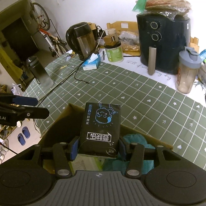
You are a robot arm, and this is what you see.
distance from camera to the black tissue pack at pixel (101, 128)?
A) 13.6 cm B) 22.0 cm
A)
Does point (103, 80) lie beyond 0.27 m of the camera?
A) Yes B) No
A)
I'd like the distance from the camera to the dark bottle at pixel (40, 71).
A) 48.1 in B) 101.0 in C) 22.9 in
C)
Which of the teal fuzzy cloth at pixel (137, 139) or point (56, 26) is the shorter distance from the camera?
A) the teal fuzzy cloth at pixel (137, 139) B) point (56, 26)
A)
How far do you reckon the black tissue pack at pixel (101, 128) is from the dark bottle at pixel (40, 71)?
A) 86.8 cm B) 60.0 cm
B)
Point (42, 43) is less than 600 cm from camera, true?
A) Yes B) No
A)
